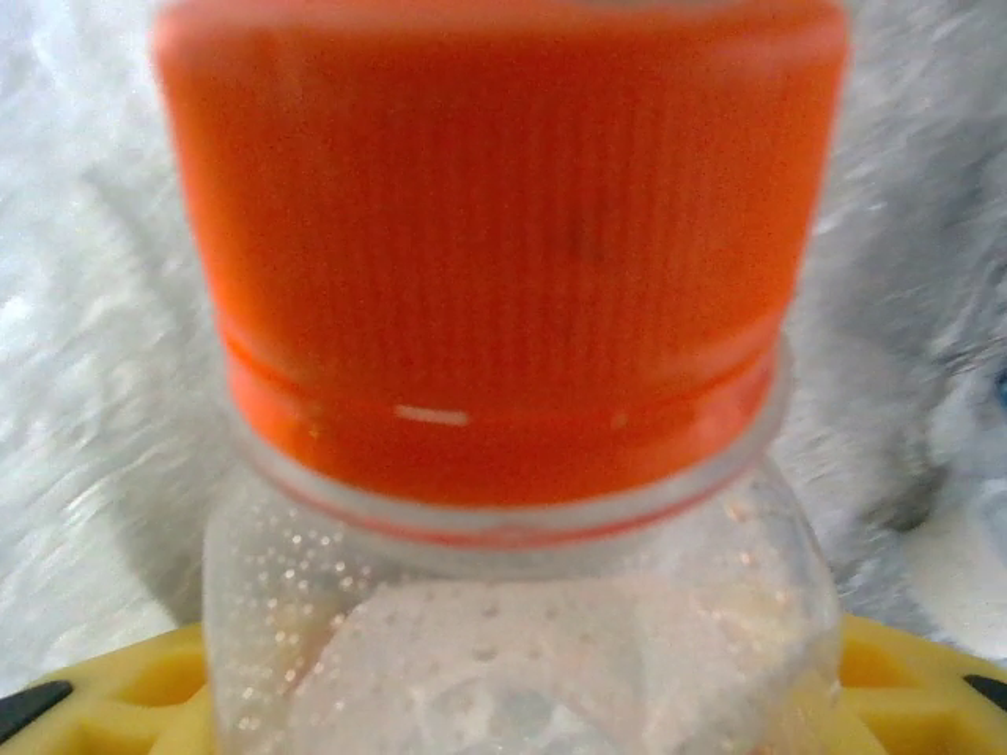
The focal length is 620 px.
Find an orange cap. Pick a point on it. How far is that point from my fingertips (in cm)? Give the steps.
Where the fingertips would meet: pixel (512, 610), depth ≈ 9.3 cm
Orange cap: pixel (501, 228), depth ≈ 6.1 cm
Ahead = object depth - fingertip depth = 6.1 - 9.3 = -3.2 cm
Right of the fingertips ≈ -0.1 cm
Down from the fingertips ≈ -5.0 cm
Distance = √(ahead² + right² + down²) = √((-3.2)² + (-0.1)² + (-5.0)²) = 5.9 cm
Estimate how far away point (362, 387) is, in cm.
6.9
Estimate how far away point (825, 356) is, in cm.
9.5
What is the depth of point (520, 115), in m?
0.056
